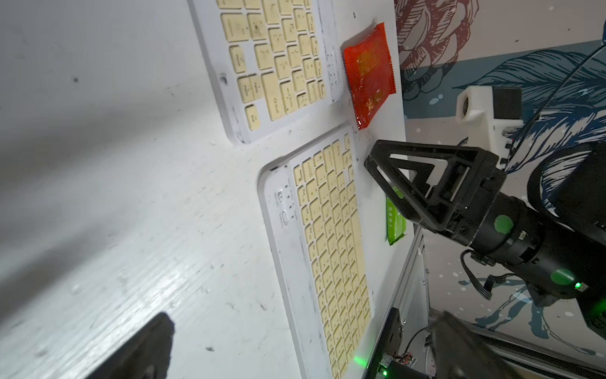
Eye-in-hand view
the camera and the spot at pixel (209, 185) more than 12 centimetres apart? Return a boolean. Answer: true
